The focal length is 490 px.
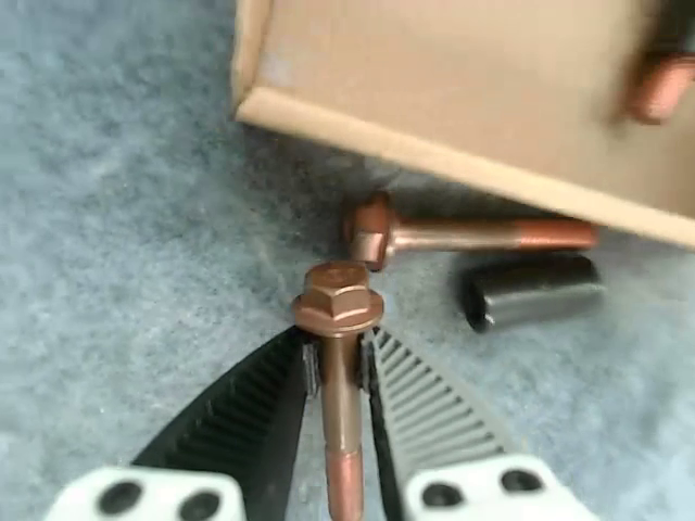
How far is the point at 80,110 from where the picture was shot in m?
0.11

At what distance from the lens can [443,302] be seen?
14.5 cm

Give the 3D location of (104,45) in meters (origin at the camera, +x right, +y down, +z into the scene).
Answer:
(-0.055, -0.049, 0.112)

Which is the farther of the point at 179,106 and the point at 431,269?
the point at 431,269

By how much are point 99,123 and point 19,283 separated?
0.146 ft

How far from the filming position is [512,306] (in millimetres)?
138

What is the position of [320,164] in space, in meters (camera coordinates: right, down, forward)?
(-0.007, -0.025, 0.128)

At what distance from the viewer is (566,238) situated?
0.468ft

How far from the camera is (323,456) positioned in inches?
5.81

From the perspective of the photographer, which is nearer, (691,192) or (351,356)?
(351,356)

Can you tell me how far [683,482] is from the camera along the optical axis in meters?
0.18

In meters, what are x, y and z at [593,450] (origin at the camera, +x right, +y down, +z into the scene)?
(0.084, 0.065, 0.169)

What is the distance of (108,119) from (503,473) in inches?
4.38

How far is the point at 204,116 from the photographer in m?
0.12

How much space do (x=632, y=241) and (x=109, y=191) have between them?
150 millimetres

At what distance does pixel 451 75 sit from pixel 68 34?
0.298 ft

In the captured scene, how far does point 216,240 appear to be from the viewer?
127 mm

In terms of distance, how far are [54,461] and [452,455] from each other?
0.368 ft

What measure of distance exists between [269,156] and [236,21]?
1.25 inches

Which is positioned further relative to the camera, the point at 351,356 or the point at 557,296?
the point at 557,296

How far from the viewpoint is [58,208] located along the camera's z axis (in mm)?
119
